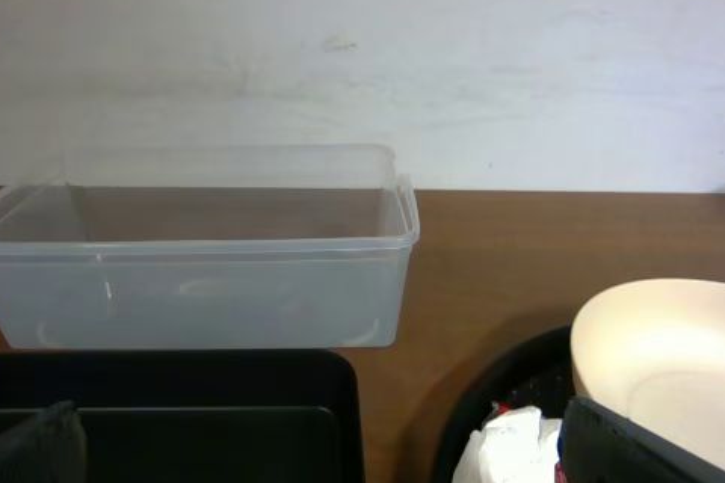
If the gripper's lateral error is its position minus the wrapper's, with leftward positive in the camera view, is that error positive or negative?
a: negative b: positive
b
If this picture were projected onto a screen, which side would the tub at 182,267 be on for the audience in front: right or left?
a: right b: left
b
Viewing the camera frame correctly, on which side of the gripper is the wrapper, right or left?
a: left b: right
b
